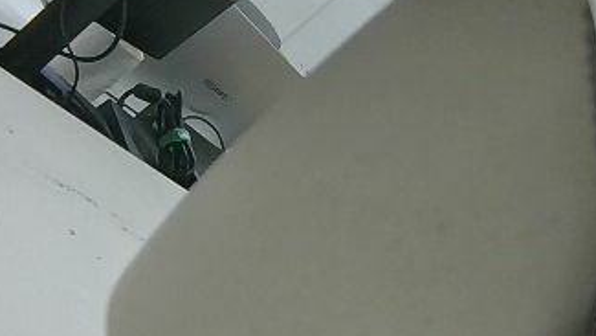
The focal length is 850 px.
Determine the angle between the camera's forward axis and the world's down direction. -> Approx. 83 deg.
